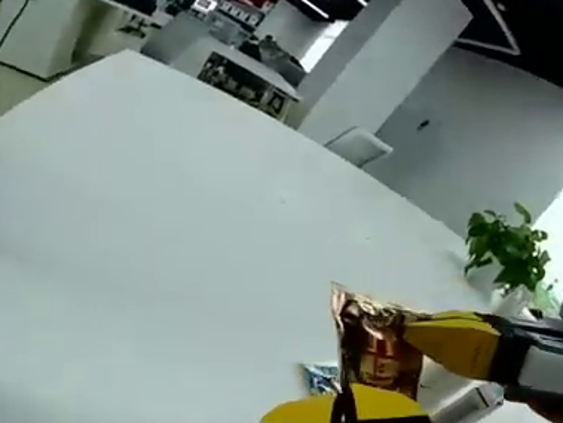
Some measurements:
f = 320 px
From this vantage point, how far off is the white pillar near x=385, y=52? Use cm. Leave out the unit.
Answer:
256.5
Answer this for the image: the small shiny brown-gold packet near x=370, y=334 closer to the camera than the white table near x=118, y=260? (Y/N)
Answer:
Y.
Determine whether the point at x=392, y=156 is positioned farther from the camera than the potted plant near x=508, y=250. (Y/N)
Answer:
Y.
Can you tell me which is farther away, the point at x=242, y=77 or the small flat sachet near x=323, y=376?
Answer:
point at x=242, y=77
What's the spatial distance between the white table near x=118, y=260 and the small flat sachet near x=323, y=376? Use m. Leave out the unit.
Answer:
0.218
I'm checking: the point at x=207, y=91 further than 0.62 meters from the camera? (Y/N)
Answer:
Y.
